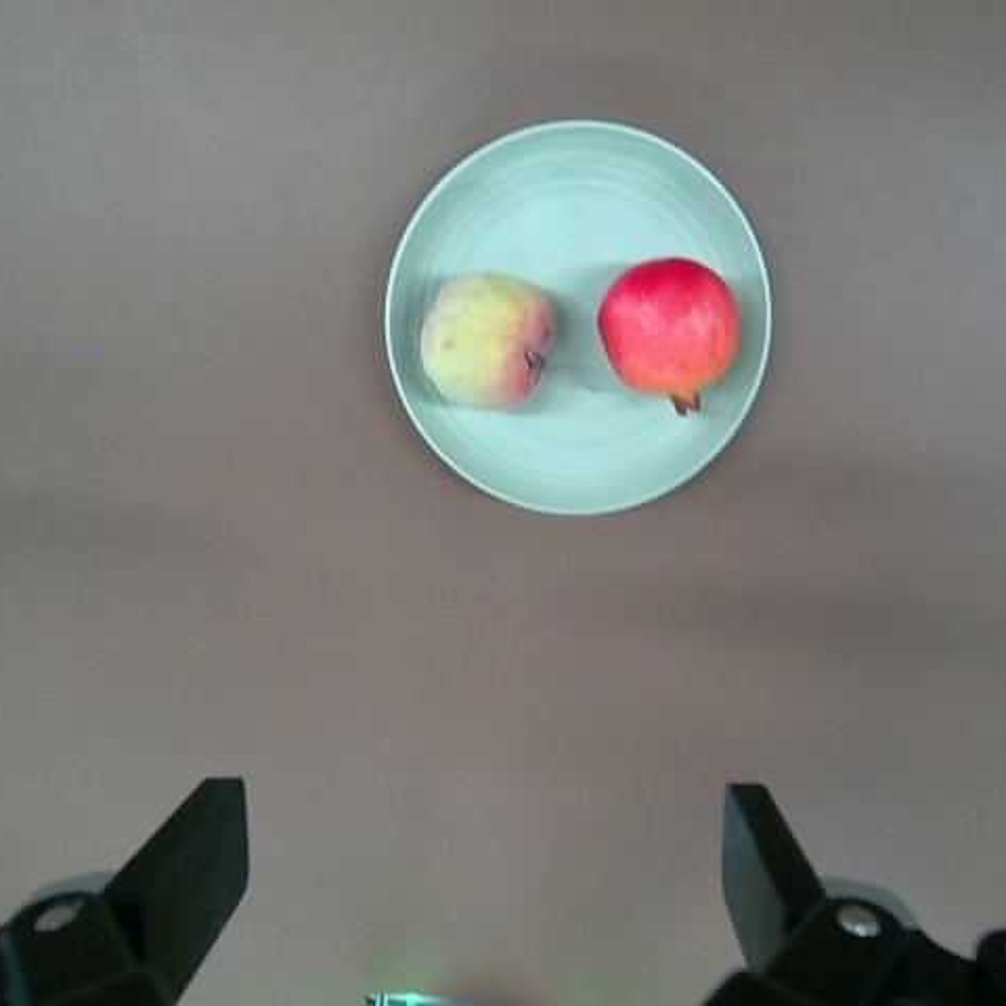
Input: Holding which one near the lens would let the robot see less of the scene, the bright red fruit near (669, 323) or the green plate near (562, 204)?
Output: the green plate
Input: If this photo were flipped horizontally, left to right, would the pale yellow-green fruit near (487, 325) be on the right or left side of the bright red fruit near (669, 323)?
Output: right
Input: Which of the pale yellow-green fruit near (487, 325) or the green plate near (562, 204) would a compact lightbox more easily hold for photographing?
Output: the pale yellow-green fruit
